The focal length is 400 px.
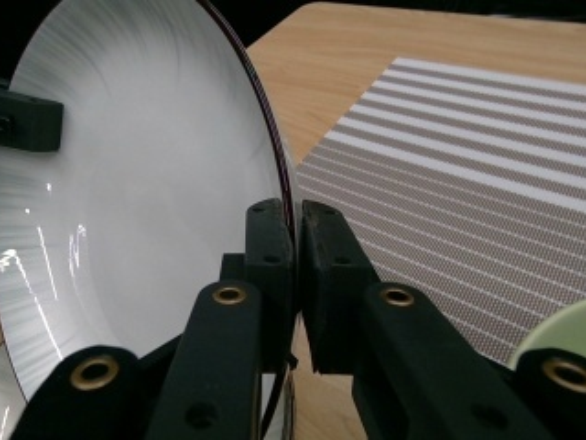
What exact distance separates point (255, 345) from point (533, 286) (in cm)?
24.1

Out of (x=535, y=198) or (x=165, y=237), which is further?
(x=535, y=198)

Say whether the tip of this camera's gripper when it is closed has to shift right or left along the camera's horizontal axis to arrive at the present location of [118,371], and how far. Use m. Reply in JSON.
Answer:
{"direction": "left", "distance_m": 0.023}

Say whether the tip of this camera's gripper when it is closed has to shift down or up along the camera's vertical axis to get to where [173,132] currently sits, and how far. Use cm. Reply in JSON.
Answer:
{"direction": "up", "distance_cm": 4.1}

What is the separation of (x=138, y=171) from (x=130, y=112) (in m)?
0.025

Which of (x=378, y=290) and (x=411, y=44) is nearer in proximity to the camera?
(x=378, y=290)

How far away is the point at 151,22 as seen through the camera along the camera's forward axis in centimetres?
13.7

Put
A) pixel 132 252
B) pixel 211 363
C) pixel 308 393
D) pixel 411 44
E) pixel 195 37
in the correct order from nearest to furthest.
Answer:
1. pixel 211 363
2. pixel 195 37
3. pixel 132 252
4. pixel 308 393
5. pixel 411 44

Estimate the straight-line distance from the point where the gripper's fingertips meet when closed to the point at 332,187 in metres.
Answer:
0.218

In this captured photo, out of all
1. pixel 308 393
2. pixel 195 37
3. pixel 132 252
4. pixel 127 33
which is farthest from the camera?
pixel 308 393

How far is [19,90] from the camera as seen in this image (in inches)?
6.74

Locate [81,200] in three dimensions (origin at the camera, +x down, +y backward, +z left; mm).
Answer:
(-9, -181, 101)

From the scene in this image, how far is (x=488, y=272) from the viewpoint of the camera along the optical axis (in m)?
0.259

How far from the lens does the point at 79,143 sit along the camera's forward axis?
177mm

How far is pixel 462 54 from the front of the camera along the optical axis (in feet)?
1.396

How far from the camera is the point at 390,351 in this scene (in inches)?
2.44

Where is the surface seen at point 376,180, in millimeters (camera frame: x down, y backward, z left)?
(-31, -324, -65)

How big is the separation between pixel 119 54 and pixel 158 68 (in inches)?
0.88

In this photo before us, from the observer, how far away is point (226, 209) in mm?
140

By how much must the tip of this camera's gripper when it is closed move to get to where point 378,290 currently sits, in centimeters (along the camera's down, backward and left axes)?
(0.6, 3.8, -1.7)

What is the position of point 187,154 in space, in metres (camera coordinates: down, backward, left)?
(-0.025, -0.152, 0.041)

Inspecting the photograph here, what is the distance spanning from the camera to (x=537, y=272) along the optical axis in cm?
25.5

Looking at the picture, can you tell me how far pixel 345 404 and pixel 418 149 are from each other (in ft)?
0.702

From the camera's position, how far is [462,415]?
4.8 cm

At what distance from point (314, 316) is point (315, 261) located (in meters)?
0.011

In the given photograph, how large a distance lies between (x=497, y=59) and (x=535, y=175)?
0.545 feet

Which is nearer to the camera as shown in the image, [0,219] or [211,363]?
[211,363]
